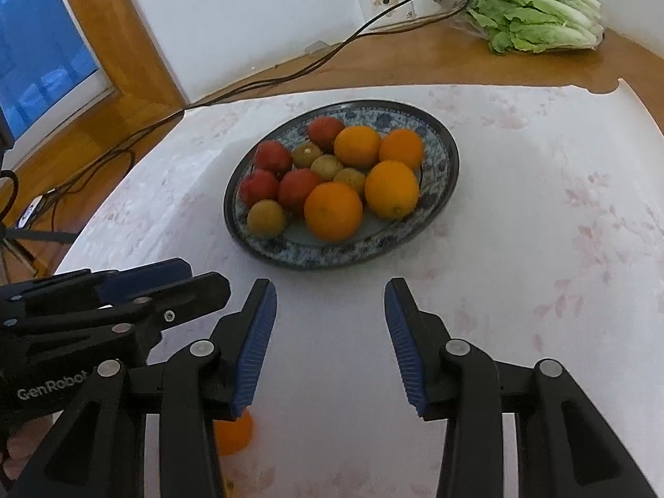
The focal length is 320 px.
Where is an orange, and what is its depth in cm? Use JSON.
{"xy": [332, 210], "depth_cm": 18.3}
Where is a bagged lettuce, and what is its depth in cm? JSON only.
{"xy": [519, 16], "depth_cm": 31.5}
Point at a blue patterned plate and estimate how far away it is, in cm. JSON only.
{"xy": [295, 248], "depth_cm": 20.6}
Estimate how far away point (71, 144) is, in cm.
45.7
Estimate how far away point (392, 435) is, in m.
0.121
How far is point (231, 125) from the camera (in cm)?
37.7
